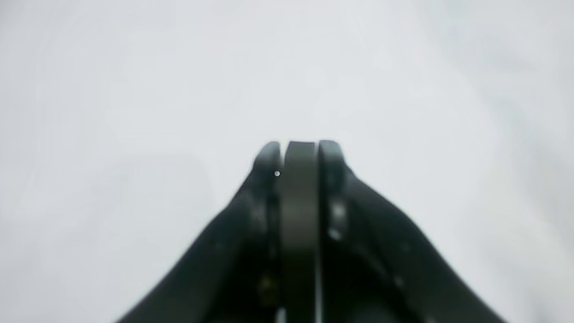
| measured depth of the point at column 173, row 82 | 18.3 centimetres. |
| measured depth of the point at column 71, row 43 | 19.0 centimetres. |
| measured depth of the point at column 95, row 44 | 18.9 centimetres. |
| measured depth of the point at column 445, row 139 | 16.9 centimetres. |
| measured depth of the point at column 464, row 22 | 17.7 centimetres. |
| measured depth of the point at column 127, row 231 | 17.4 centimetres. |
